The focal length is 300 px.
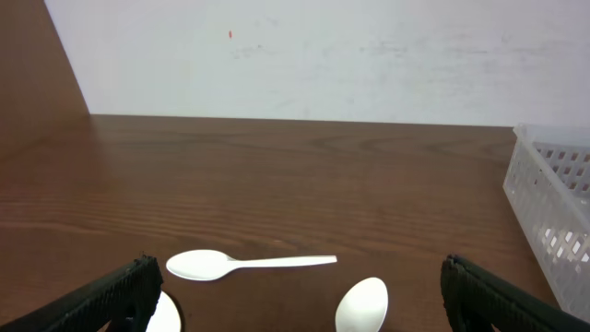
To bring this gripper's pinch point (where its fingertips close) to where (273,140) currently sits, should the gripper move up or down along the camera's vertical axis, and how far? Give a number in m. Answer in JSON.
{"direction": "up", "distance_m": 0.080}

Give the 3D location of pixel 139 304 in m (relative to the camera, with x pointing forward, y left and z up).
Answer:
(0.085, 0.045, -0.040)

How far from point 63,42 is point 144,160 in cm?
32.3

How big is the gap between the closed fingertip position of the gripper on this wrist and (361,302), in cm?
19.1

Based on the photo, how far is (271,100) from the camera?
595 mm

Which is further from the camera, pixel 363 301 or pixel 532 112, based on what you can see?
pixel 532 112

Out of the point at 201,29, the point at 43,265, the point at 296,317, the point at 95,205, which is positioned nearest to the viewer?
the point at 296,317

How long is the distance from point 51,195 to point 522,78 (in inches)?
30.40

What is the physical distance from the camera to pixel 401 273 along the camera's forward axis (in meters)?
0.295

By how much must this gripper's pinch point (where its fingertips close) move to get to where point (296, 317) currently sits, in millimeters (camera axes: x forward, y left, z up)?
(161, 0, -97)

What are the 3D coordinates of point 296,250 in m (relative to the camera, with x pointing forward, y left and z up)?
(0.322, 0.001, -0.090)

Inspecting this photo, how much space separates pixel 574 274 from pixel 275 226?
0.899 ft

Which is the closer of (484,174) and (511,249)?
(511,249)

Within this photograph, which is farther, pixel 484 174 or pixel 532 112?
pixel 532 112

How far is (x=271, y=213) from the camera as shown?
1.225 feet

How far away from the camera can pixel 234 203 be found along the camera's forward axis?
39.3 centimetres

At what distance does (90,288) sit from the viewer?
70 mm

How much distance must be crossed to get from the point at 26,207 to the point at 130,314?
436 mm

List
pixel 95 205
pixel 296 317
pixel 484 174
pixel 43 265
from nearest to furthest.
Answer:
pixel 296 317 < pixel 43 265 < pixel 95 205 < pixel 484 174

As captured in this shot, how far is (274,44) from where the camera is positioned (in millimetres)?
537

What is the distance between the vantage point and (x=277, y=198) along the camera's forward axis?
0.399 metres

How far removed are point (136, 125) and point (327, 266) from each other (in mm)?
510

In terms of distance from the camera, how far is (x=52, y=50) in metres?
0.568

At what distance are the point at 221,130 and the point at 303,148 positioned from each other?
178mm

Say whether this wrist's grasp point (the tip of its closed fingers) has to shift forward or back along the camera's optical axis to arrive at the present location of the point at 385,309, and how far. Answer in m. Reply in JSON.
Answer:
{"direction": "forward", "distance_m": 0.156}

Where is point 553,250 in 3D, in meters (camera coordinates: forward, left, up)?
(0.271, -0.234, -0.077)

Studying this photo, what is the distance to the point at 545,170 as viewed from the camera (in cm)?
28.8
